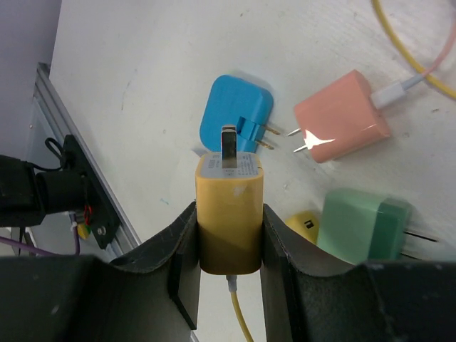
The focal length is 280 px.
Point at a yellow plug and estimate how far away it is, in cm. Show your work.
Location: (229, 174)
Edges: (229, 125), (229, 274)
Size in the image = 274 - 125 = 149 px
True size ≈ 6.2 cm
Distance from the camera = focal length * true size / size in the image = 280 * 6.2 / 149 = 11.7 cm
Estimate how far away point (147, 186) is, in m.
0.342
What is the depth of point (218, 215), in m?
0.111
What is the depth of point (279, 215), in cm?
22.3
